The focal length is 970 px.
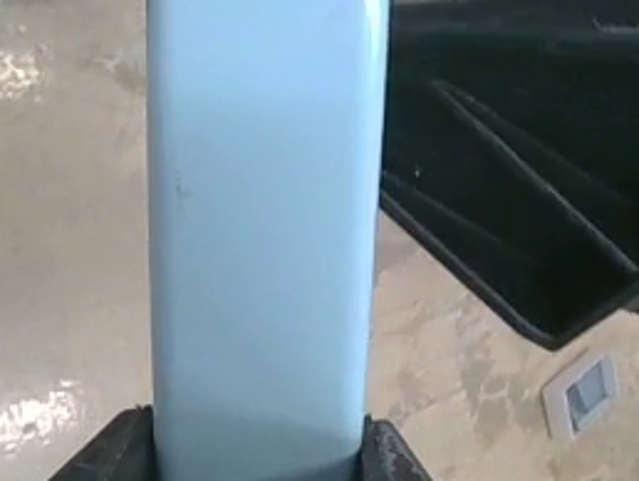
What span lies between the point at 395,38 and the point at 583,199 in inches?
1.76

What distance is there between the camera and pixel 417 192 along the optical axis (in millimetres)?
171

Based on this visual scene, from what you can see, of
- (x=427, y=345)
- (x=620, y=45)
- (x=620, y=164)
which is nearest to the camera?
(x=620, y=45)

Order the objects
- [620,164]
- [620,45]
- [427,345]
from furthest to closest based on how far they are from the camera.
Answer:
1. [427,345]
2. [620,164]
3. [620,45]

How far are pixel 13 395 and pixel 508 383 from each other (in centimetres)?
27.1

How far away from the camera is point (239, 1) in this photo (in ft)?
0.349

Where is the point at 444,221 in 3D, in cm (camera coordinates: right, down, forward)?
(2.2, -0.3, 17.3)

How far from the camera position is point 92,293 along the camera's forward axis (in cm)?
31.9

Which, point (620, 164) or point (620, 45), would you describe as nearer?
point (620, 45)

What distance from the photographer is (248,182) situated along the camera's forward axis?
112 mm

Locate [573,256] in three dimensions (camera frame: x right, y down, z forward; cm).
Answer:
(4.5, 0.3, 17.3)

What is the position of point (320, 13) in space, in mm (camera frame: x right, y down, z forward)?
(0, -25, 108)

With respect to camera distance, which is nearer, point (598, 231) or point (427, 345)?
point (598, 231)

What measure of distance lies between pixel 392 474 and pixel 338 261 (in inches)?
1.02

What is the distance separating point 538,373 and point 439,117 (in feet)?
1.228

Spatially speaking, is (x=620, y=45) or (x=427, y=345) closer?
(x=620, y=45)

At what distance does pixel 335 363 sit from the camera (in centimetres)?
12.1

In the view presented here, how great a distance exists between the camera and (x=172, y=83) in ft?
0.357

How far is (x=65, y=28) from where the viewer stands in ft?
1.027

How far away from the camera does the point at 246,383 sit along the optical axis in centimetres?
12.0

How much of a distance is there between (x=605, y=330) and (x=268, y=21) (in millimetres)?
491

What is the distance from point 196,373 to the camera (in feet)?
0.391
